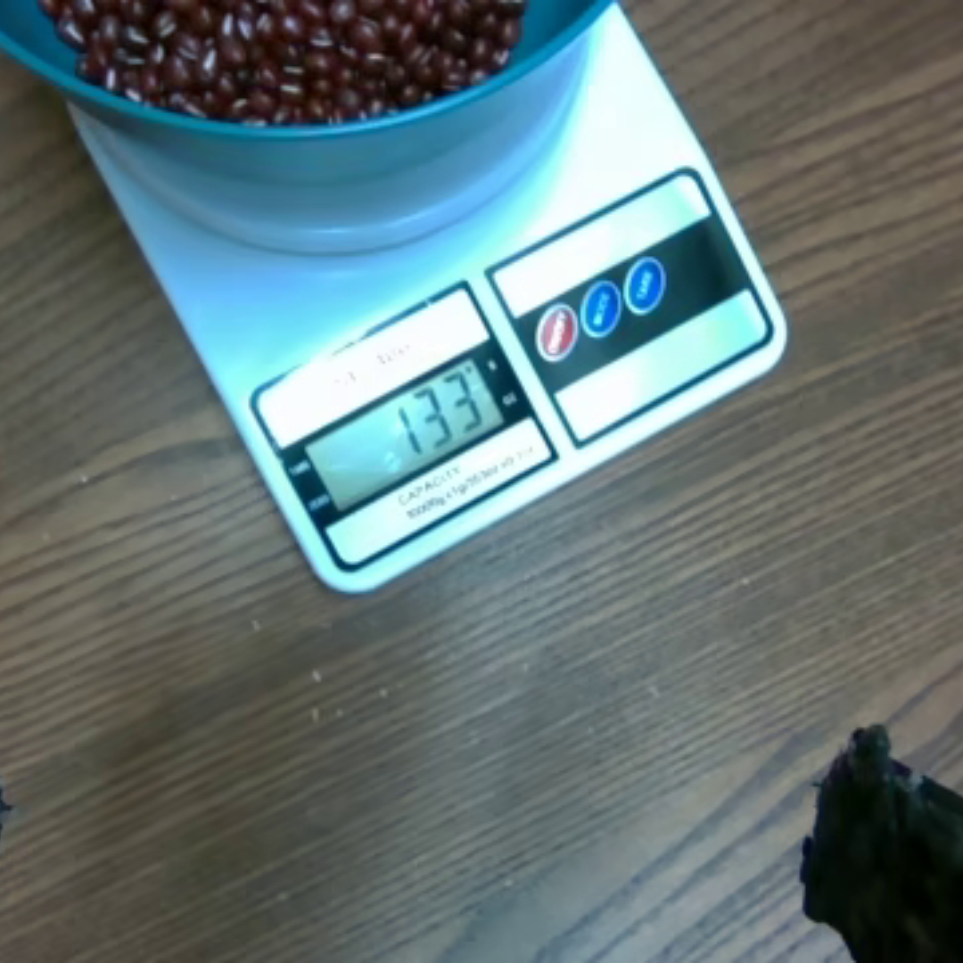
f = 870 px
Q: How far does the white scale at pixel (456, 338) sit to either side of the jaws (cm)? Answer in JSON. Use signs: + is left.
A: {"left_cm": -1.0}
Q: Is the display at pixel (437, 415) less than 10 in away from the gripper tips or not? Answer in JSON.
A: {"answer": true}
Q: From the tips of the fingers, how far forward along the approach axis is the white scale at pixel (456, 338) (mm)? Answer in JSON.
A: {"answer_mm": 160}
